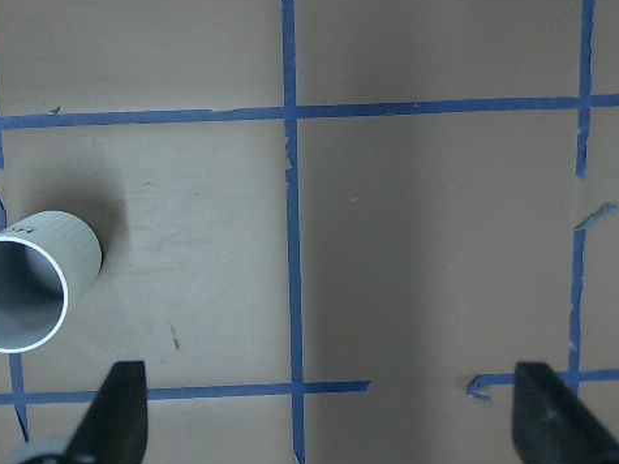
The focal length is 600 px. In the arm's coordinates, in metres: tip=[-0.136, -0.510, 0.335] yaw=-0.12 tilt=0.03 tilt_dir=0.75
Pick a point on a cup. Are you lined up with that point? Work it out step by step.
Cup: at (12, 284)
Going straight down, the gripper lands at: (288, 194)
Gap right in the picture ≈ -0.222 m
Gap up in the picture ≈ -0.065 m
Picture right, in the arm's axes = (cos(yaw), sin(yaw)) = (cos(-0.12), sin(-0.12)) = (0.993, -0.120)
Picture up, in the arm's axes = (-sin(yaw), cos(yaw)) = (0.120, 0.993)
Move = gap right × picture right + gap up × picture up = -0.222 × (0.993, -0.120) + (-0.065) × (0.120, 0.993) = (-0.228, -0.038) m
Target = tip + move = (-0.136, -0.510) + (-0.228, -0.038) = (-0.364, -0.548) m
Distance to move = √((-0.228)² + (-0.038)²) = 0.231 m
Lined up (within 0.02 m)? 0.231 ≥ 0.02, so no
